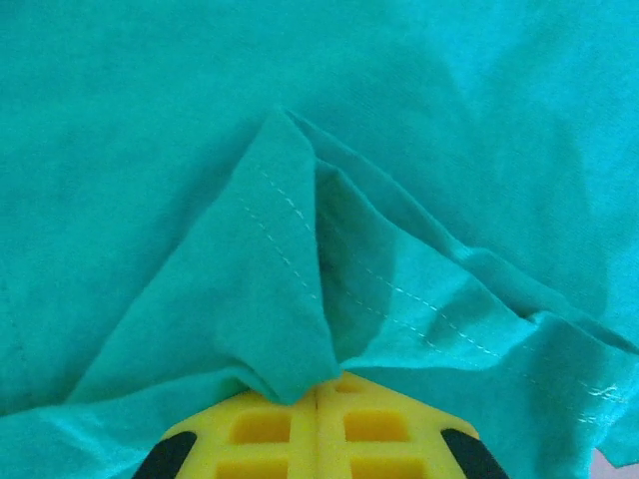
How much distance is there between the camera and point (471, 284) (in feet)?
0.300

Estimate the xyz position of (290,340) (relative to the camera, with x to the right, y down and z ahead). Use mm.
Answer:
(-5, 21, 82)

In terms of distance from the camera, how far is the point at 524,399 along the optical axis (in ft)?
0.326

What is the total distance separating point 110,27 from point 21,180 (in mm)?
40

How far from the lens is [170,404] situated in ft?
0.285

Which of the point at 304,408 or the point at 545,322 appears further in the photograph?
the point at 545,322

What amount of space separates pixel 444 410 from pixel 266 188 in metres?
0.070

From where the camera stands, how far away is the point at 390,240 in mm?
89

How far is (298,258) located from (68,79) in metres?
0.066

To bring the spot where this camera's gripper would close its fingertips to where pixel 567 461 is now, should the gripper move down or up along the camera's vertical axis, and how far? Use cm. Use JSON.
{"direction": "down", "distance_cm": 2.0}

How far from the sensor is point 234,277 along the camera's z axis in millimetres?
88

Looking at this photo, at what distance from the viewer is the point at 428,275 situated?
0.089 metres

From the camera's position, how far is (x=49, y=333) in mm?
93

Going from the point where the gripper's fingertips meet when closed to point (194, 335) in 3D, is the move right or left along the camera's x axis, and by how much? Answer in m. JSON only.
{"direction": "left", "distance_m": 0.028}

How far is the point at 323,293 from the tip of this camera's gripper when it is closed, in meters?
0.023

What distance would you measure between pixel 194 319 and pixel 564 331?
0.088 m

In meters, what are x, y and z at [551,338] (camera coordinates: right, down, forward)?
(0.059, 0.024, 0.096)

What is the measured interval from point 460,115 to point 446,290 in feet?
0.136

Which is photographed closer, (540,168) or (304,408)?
(304,408)

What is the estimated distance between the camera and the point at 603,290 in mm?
96

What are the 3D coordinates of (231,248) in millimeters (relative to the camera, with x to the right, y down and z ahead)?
(-18, 2, 88)

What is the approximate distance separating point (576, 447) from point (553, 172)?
0.068 meters

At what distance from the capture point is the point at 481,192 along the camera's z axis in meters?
0.094

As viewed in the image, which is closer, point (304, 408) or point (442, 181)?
point (304, 408)

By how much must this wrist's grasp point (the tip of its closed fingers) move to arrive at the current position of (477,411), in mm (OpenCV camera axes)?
(41, 8, 6)
